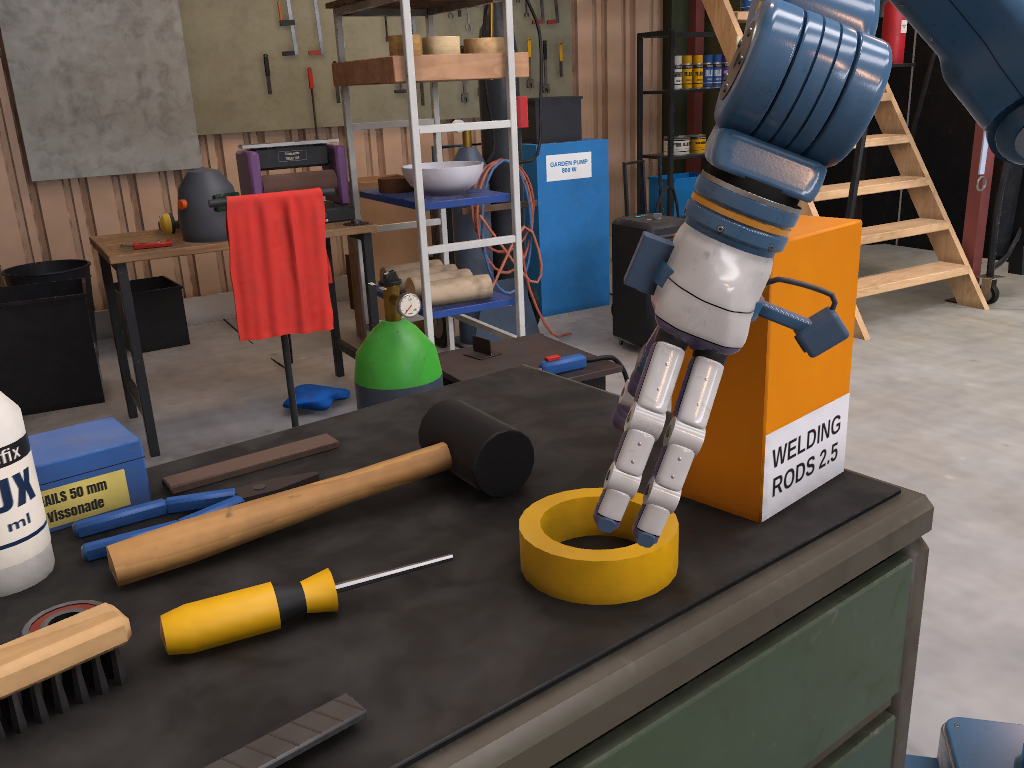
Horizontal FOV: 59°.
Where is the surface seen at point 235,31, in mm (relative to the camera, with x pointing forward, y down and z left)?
(5078, -1981, 1554)

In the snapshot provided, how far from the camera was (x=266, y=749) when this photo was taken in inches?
16.72

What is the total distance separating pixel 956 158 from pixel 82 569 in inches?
223.40

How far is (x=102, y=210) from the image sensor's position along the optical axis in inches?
197.28

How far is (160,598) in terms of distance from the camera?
0.58 metres

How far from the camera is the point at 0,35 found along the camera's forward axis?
4.59 metres

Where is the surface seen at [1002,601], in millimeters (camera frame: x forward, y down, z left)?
(2252, 542, -1222)

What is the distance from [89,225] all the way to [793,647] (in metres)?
5.20

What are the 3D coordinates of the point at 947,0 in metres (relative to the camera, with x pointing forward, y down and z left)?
(0.733, -0.311, -0.353)

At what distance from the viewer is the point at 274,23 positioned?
203.62 inches

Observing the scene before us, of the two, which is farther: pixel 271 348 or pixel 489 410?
pixel 271 348

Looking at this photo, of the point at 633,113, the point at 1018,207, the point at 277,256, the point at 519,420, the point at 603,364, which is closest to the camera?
the point at 519,420

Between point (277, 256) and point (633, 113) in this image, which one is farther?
point (633, 113)

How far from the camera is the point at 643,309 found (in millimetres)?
4297

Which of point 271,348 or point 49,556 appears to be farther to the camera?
point 271,348

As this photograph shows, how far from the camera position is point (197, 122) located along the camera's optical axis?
5.10 m

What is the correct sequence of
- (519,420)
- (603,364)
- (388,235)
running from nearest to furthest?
(519,420), (603,364), (388,235)

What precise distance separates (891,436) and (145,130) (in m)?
4.11

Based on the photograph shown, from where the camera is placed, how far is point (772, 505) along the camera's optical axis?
64.6 cm

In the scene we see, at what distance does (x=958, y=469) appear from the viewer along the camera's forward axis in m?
3.00

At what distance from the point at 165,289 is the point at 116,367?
50.1 cm

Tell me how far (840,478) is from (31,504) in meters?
0.58

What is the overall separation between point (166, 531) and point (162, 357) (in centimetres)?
442.7
